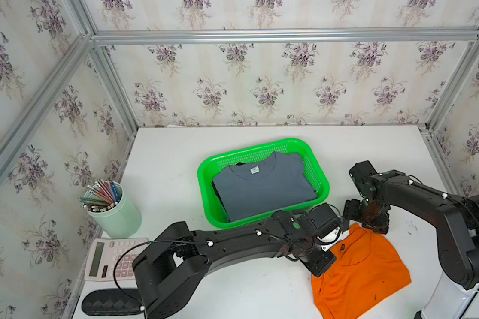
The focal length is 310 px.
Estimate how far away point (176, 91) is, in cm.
115.7
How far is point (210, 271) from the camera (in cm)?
47.8
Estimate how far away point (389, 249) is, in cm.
90.6
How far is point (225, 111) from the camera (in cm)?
121.7
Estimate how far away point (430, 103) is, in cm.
120.0
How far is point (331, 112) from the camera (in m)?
1.234
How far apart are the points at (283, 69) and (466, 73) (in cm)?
61.8
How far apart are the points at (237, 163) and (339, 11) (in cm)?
56.9
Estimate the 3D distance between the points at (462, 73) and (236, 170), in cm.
83.2
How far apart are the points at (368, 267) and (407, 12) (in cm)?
76.0
